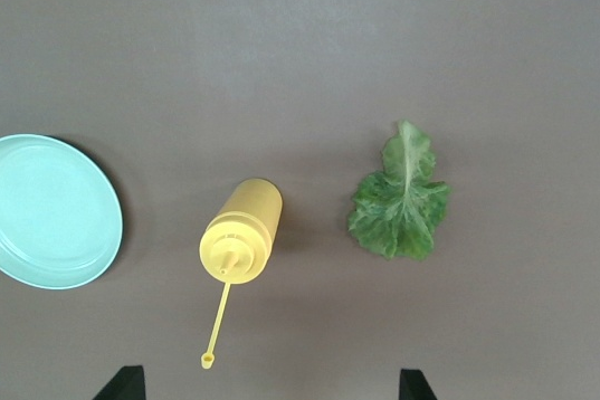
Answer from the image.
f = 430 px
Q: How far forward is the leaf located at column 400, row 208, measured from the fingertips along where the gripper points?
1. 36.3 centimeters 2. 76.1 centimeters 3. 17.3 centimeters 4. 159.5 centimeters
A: 1.
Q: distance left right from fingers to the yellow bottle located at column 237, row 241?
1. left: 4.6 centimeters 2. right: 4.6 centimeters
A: 1.
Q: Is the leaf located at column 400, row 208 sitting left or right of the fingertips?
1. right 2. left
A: 1.
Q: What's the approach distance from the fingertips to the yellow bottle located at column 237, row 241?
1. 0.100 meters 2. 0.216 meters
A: 2.
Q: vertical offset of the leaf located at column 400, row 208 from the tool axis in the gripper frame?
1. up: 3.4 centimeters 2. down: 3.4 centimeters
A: 1.
